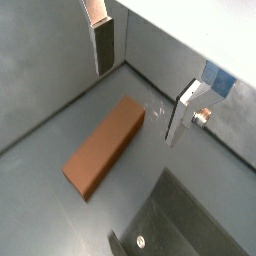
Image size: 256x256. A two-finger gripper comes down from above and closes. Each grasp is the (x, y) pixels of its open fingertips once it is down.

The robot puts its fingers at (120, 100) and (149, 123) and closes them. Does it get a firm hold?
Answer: No

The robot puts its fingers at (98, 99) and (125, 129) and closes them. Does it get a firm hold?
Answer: No

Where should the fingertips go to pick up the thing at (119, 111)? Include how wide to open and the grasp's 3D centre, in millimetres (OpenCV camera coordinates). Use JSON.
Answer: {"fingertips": [[90, 129], [129, 163]], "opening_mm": 86, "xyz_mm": [-28, 22, 270]}

